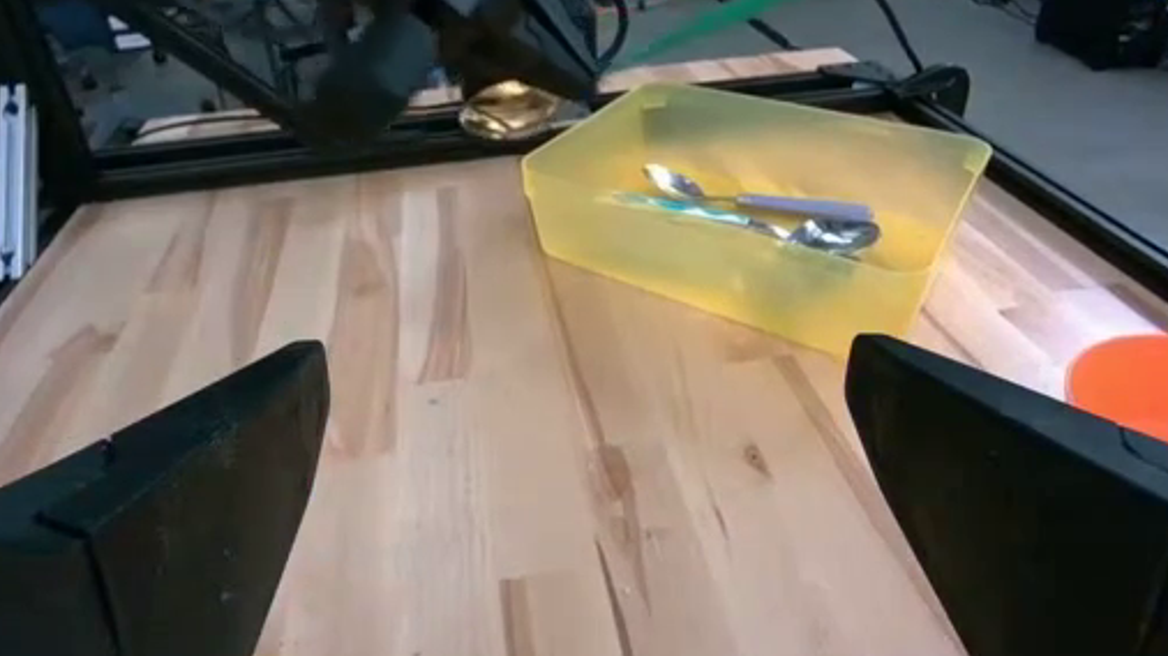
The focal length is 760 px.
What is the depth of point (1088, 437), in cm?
7.3
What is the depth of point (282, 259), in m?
0.540
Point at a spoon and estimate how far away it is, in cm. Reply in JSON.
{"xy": [663, 176], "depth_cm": 56.9}
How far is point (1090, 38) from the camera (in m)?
3.008
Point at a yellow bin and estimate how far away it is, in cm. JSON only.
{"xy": [755, 144], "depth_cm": 58.1}
